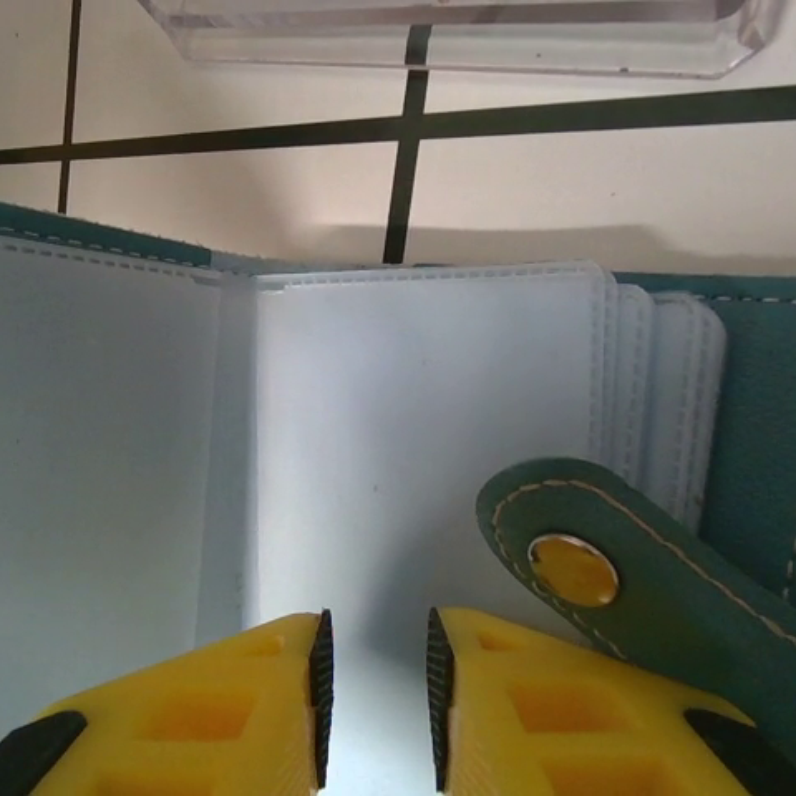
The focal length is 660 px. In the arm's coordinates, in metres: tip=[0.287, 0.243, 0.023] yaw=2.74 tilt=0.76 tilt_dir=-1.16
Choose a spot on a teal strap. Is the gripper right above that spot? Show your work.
Teal strap: pixel (667, 622)
Going straight down, the gripper lands at: (404, 635)
Error right in the image ≈ 0.039 m
Error up in the image ≈ 0.011 m
Image right, in the arm's axes = (cos(yaw), sin(yaw)) = (cos(2.74), sin(2.74)) = (-0.920, 0.391)
Image up, in the arm's axes = (-sin(yaw), cos(yaw)) = (-0.391, -0.920)
Move = error right × image right + error up × image up = 0.039 × (-0.920, 0.391) + 0.011 × (-0.391, -0.920) = (-0.040, 0.005) m
Target = tip + move = (0.287, 0.243) + (-0.040, 0.005) = (0.247, 0.248) m
Distance to move = √((-0.040)² + 0.005²) = 0.040 m
Lined up (within 0.02 m)? 0.040 ≥ 0.02, so no
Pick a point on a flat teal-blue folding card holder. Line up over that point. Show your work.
Flat teal-blue folding card holder: pixel (400, 465)
Going straight down, the gripper lands at: (404, 635)
Error right in the image ≈ 0.001 m
Error up in the image ≈ 0.025 m
Image right, in the arm's axes = (cos(yaw), sin(yaw)) = (cos(2.74), sin(2.74)) = (-0.920, 0.391)
Image up, in the arm's axes = (-sin(yaw), cos(yaw)) = (-0.391, -0.920)
Move = error right × image right + error up × image up = 0.001 × (-0.920, 0.391) + 0.025 × (-0.391, -0.920) = (-0.011, -0.023) m
Target = tip + move = (0.287, 0.243) + (-0.011, -0.023) = (0.276, 0.220) m
Distance to move = √((-0.011)² + (-0.023)²) = 0.025 m
Already lined up (within 0.02 m)? 0.025 ≥ 0.02, so no
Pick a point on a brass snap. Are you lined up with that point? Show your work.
Brass snap: pixel (576, 567)
Going straight down, the gripper lands at: (404, 635)
Error right in the image ≈ 0.031 m
Error up in the image ≈ 0.016 m
Image right, in the arm's axes = (cos(yaw), sin(yaw)) = (cos(2.74), sin(2.74)) = (-0.920, 0.391)
Image up, in the arm's axes = (-sin(yaw), cos(yaw)) = (-0.391, -0.920)
Move = error right × image right + error up × image up = 0.031 × (-0.920, 0.391) + 0.016 × (-0.391, -0.920) = (-0.035, -0.003) m
Target = tip + move = (0.287, 0.243) + (-0.035, -0.003) = (0.252, 0.240) m
Distance to move = √((-0.035)² + (-0.003)²) = 0.035 m
Lined up (within 0.02 m)? 0.035 ≥ 0.02, so no
